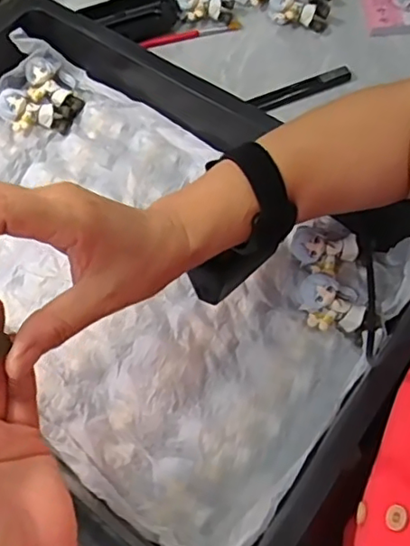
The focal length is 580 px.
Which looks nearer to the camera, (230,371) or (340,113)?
(340,113)

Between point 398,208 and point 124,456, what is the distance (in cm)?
25.4

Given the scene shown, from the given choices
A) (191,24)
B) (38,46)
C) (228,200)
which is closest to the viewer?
(228,200)

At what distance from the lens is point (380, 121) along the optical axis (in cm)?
35.4

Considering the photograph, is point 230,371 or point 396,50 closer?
point 230,371

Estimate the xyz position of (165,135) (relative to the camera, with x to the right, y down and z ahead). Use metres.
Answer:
(-0.035, -0.121, 0.506)

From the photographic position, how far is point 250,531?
347 millimetres

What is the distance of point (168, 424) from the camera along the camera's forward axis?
404 mm

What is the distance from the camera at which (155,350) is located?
0.42 m

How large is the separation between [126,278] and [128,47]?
260 millimetres

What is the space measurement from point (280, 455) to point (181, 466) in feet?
0.22

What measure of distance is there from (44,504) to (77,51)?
400 millimetres

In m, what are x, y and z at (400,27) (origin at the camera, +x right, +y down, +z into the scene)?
(0.182, -0.228, 0.523)

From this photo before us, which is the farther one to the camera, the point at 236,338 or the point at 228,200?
the point at 236,338

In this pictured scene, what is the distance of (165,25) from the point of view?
58.0cm

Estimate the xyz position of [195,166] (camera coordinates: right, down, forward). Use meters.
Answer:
(-0.008, -0.090, 0.488)

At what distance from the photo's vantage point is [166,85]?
0.49 meters

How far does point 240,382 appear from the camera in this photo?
0.42 meters

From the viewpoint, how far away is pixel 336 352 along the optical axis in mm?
424

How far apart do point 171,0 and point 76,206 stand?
0.38 metres

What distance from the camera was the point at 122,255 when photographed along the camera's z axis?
0.958ft

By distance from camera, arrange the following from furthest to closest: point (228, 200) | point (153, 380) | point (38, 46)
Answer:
1. point (38, 46)
2. point (153, 380)
3. point (228, 200)

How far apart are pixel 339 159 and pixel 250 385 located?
6.75 inches
